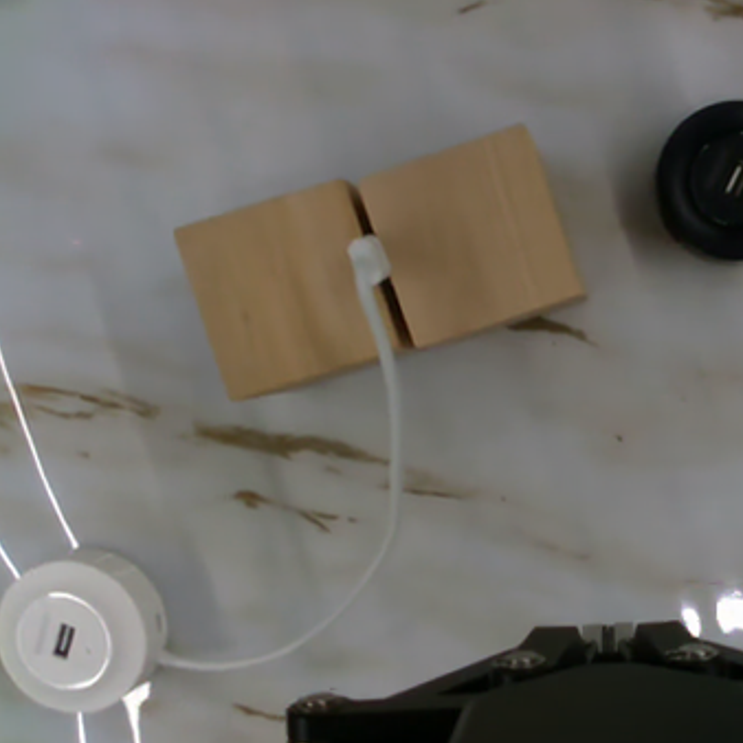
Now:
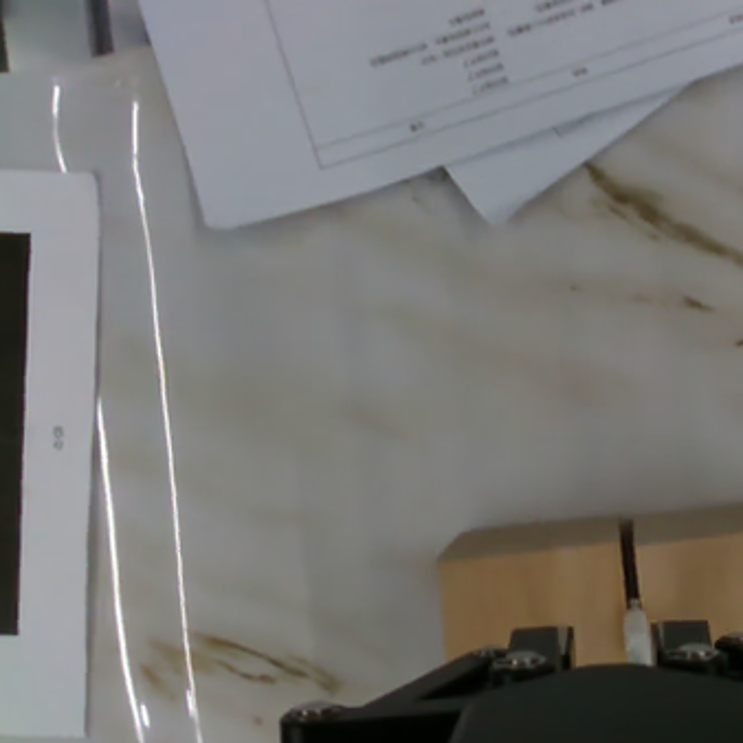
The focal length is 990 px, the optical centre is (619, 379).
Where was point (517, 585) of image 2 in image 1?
[253, 237]
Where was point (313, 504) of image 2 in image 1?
[91, 246]
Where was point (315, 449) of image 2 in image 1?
[81, 193]
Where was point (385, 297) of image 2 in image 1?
[116, 35]
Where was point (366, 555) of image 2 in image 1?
[151, 283]
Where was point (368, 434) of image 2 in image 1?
[128, 169]
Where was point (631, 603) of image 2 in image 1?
[368, 236]
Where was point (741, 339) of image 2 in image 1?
[463, 6]
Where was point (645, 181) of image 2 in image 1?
out of view
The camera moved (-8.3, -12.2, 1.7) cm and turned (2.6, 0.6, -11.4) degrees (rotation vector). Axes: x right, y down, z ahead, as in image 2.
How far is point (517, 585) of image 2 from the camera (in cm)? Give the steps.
Same point in image 1: (253, 237)
Lens distortion: small
Corrected for the turn = (253, 237) rotated by (-2.6, -0.6, 11.4) degrees = (275, 212)
Disparity in y = 212 − 585 = -373 px
Pixels from centre = 212 − 379 = -167 px
Depth = (focal length × move down − pixels from centre × move ahead) / disparity = (990 × (-12.2) − (-167) × 1.7) / (-373) = (-12078 − (-283.9)) / (-373) = -11794.1 / (-373) = 31.6 cm
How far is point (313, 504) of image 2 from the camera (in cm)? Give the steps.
Same point in image 1: (91, 246)
Lens distortion: small
Corrected for the turn = (91, 246) rotated by (-2.6, -0.6, 11.4) degrees = (114, 188)
Disparity in y = 188 − 504 = -316 px
Pixels from centre = 188 − 379 = -191 px
Depth = (focal length × move down − pixels from centre × move ahead) / disparity = (990 × (-12.2) − (-191) × 1.7) / (-316) = (-12078 − (-324.7)) / (-316) = -11753.3 / (-316) = 37.2 cm
